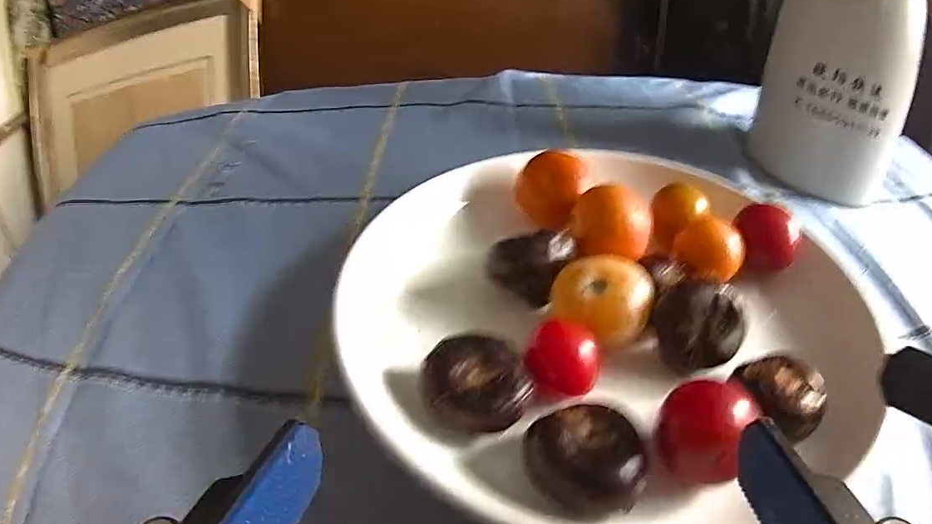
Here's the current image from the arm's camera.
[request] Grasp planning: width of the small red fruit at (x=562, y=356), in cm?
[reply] 3.0 cm
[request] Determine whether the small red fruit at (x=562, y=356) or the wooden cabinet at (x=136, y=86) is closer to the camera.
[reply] the small red fruit
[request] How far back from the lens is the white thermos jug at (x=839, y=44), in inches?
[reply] 12.3 in
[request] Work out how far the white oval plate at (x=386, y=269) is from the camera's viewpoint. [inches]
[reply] 9.3 in
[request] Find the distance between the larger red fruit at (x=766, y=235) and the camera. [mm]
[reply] 255 mm
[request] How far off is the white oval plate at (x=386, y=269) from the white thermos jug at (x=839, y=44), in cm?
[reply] 36.6 cm
